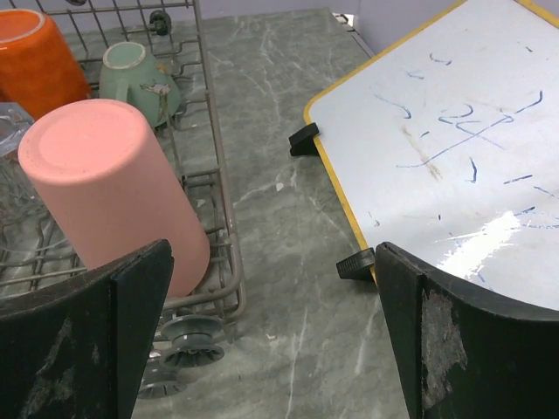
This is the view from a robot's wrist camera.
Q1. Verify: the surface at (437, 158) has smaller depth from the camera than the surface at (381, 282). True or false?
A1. False.

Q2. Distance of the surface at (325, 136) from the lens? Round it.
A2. About 33 cm.

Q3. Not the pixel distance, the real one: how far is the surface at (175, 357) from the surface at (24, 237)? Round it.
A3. About 22 cm.

